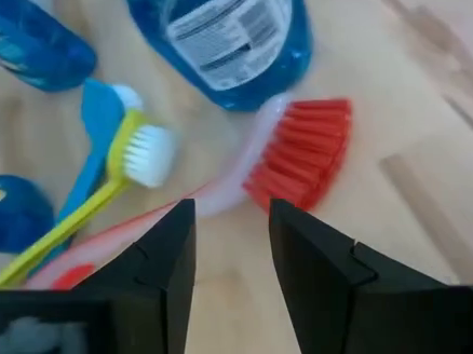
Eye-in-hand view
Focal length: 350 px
Prompt: The pink brush located at [299, 160]: still ahead of the fingertips after they advance 10 cm in the direction they face? True or false?
Response: false

Prompt: How far forward must the end effector still travel before its fingertips come level with the yellow-green brush located at [145, 151] in centimeters? Just the number.
Response: 9.4

Prompt: Are the gripper and the pink brush located at [299, 160] aligned to within 5 cm? True or false?
Response: true

